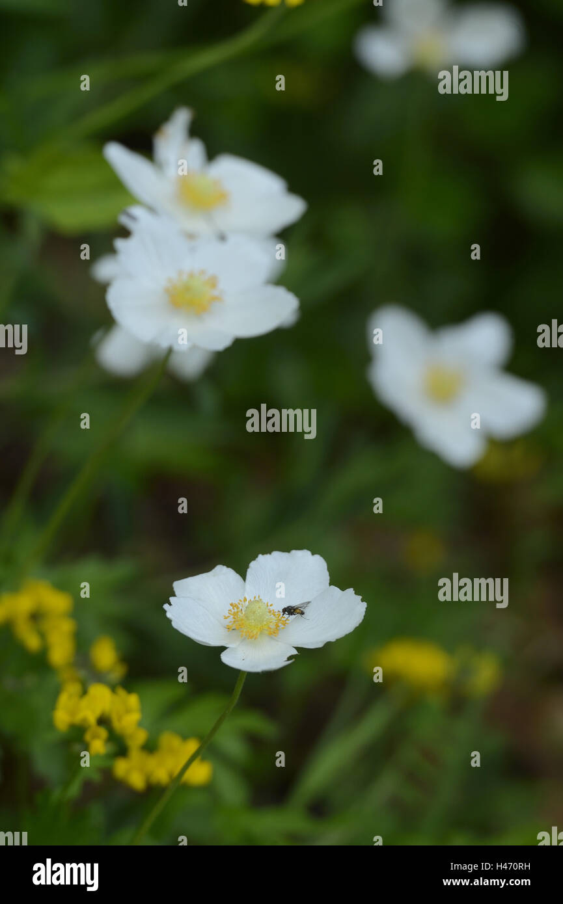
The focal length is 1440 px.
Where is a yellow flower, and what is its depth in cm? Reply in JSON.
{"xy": [416, 664], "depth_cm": 49.7}
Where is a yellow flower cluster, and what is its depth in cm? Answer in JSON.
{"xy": [130, 734], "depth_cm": 34.2}
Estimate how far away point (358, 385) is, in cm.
66.8
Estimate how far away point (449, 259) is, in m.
0.724
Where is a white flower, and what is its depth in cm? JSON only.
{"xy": [205, 185], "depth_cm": 40.7}
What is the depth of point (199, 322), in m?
0.374
